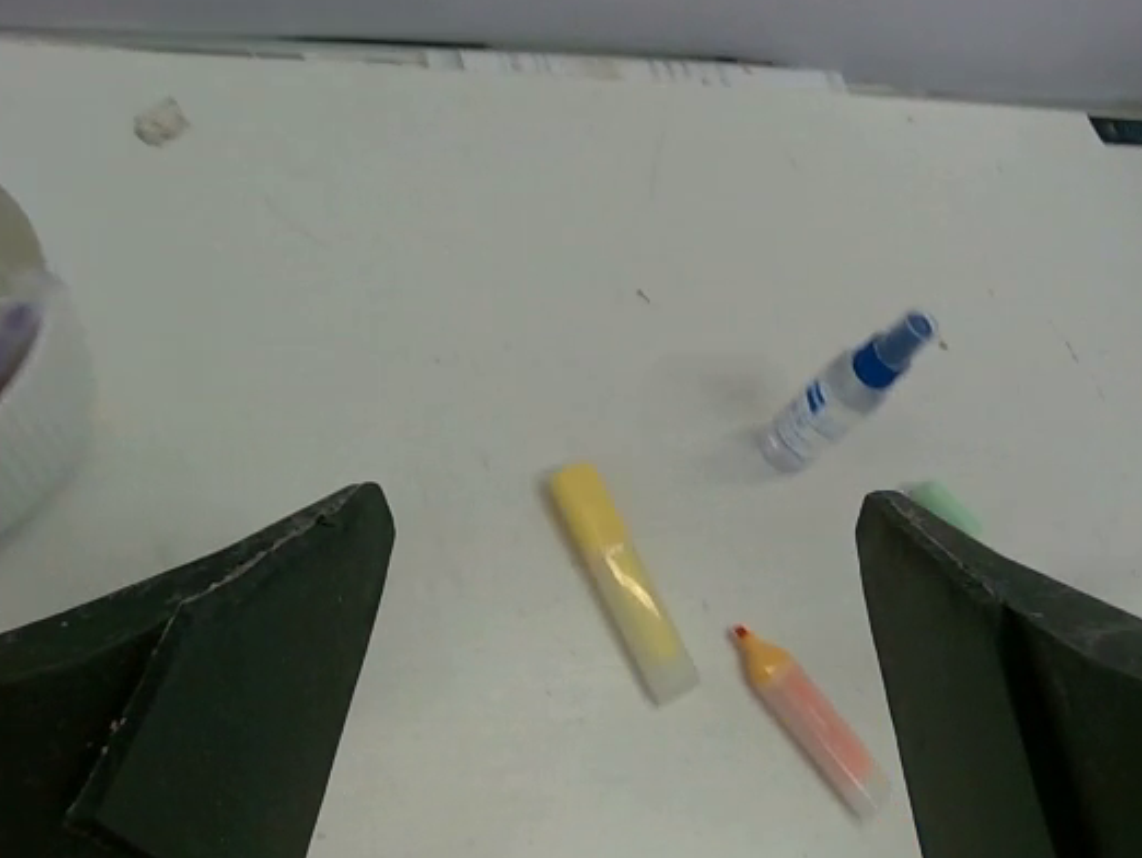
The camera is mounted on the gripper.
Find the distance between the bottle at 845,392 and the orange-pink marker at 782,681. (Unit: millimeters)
Around 139mm.
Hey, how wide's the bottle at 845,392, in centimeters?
Probably around 2.9cm.
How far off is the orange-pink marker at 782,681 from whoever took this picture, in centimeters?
It's 40.4cm away.
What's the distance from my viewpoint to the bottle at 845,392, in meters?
It's roughly 0.406m from the lens.
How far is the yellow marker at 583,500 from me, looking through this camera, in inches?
Roughly 16.0in.
